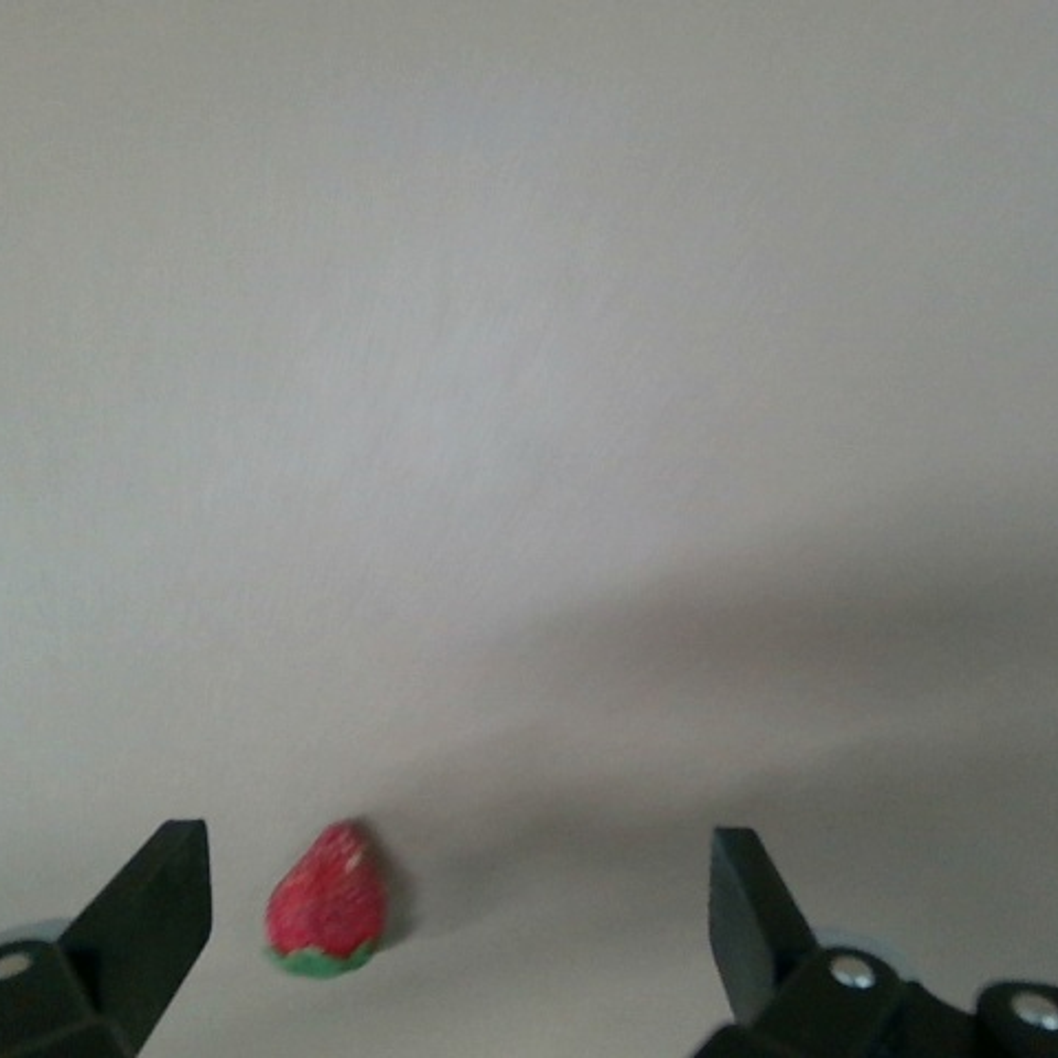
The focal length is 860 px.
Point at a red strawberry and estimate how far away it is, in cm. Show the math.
Location: (325, 915)
Edges: (289, 870), (375, 943)
Size in the image = √((375 − 289)² + (943 − 870)²) = 113 px
Actual size ≈ 3.0 cm
Distance = focal length × actual size / size in the image = 860 × 3.0 / 113 = 22.8 cm
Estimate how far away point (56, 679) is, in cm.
25.1
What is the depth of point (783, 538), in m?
0.216
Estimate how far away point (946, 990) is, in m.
0.214
